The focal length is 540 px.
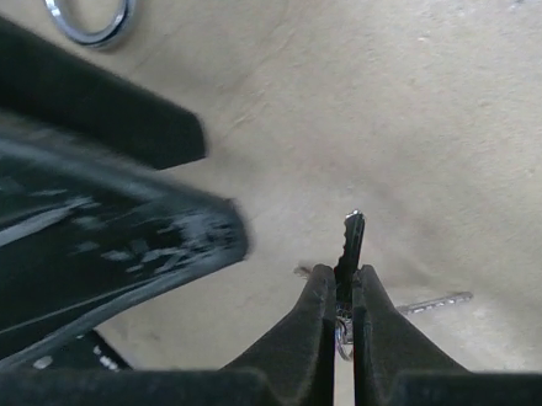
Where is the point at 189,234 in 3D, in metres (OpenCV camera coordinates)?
(-0.016, 0.006, 0.110)

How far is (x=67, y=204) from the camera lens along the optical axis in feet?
0.33

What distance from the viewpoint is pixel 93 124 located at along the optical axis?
16.2 cm

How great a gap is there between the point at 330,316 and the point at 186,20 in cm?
14.6

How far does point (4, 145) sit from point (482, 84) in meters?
0.13

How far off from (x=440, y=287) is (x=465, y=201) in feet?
0.10

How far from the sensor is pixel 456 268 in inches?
6.94

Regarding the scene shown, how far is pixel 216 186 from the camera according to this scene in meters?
0.22

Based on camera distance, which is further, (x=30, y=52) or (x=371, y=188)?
(x=371, y=188)

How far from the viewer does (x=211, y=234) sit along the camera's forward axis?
0.11m

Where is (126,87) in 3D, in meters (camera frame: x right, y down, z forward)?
(-0.041, -0.033, 0.163)

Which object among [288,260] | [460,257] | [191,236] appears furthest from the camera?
[288,260]

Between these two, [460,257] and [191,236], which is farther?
[460,257]

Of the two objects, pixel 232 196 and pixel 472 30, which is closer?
pixel 472 30

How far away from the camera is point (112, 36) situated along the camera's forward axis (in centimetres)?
21.8

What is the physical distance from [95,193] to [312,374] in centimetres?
5.1

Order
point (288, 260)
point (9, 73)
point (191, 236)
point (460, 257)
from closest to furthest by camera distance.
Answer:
point (191, 236)
point (9, 73)
point (460, 257)
point (288, 260)

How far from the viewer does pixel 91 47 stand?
0.23 m

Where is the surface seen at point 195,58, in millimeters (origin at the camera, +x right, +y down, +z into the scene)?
(-28, -55, 211)

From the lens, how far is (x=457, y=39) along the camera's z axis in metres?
0.16

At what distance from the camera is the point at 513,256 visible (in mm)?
166

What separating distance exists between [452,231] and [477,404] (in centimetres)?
15.1

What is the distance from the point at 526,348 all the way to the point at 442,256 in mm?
42
